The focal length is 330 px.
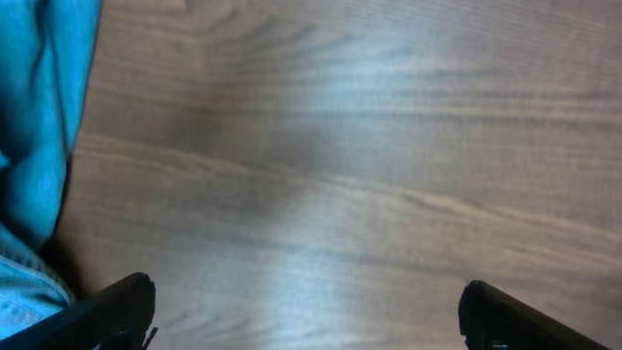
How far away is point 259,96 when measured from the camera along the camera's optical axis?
27.3cm

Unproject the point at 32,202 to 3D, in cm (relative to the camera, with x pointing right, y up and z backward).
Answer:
(-22.8, -2.3, -26.1)

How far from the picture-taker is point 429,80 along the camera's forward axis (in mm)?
279

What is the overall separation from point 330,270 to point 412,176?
120 millimetres

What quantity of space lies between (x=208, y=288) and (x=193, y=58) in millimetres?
212

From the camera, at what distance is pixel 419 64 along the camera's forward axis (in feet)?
0.90

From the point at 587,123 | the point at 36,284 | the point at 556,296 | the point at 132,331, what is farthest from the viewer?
the point at 556,296

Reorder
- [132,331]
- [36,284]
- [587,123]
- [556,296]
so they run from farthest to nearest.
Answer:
1. [556,296]
2. [587,123]
3. [36,284]
4. [132,331]

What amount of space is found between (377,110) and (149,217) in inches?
8.91

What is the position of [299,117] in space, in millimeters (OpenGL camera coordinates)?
(-10, 50, -280)

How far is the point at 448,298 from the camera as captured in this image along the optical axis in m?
0.34

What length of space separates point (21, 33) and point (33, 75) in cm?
3.0

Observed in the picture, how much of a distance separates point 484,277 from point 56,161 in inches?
16.01

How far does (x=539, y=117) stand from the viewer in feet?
0.96

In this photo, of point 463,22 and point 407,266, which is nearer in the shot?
point 463,22

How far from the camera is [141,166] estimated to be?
11.06 inches

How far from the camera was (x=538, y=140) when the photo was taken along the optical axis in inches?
11.75

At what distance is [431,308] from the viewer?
0.34 m

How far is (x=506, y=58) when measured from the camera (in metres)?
0.28

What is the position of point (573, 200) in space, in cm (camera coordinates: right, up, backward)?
(25.8, -2.6, -31.6)

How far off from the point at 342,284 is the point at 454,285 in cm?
11.7

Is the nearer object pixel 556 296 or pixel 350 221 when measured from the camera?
pixel 350 221

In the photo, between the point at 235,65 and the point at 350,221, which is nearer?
the point at 235,65
